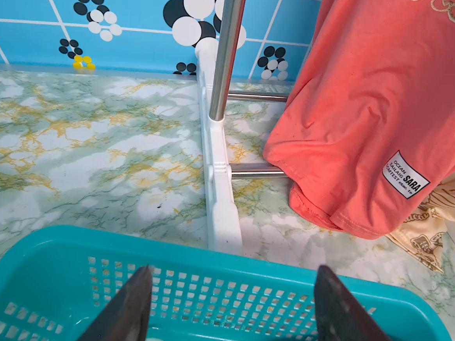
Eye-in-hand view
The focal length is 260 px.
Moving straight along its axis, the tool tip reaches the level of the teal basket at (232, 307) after 8.3 cm.
